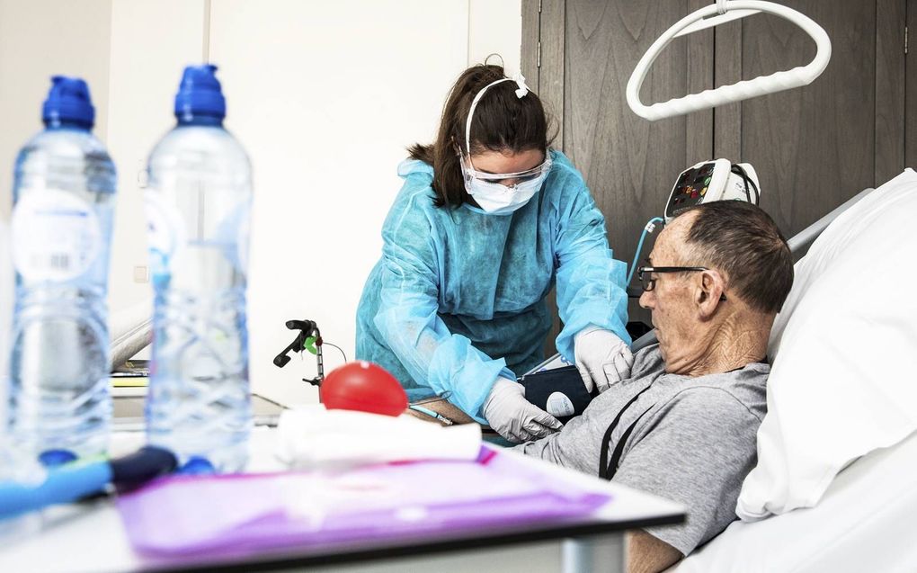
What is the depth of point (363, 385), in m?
0.783
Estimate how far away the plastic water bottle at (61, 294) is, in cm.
57.8
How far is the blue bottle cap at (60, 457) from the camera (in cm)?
53.8
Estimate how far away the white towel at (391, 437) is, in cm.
61.2
